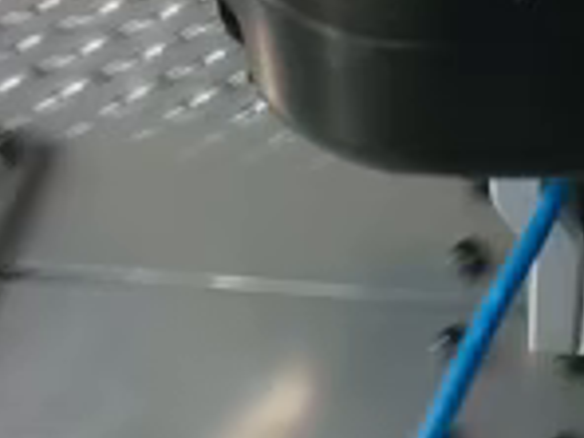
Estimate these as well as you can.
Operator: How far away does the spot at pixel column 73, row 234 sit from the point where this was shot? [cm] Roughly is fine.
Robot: 35 centimetres.
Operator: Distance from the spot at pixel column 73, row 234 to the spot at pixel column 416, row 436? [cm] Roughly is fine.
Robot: 12 centimetres.
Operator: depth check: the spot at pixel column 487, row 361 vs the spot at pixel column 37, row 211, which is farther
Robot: The spot at pixel column 37, row 211.
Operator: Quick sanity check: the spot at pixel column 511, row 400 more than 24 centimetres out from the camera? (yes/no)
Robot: Yes.
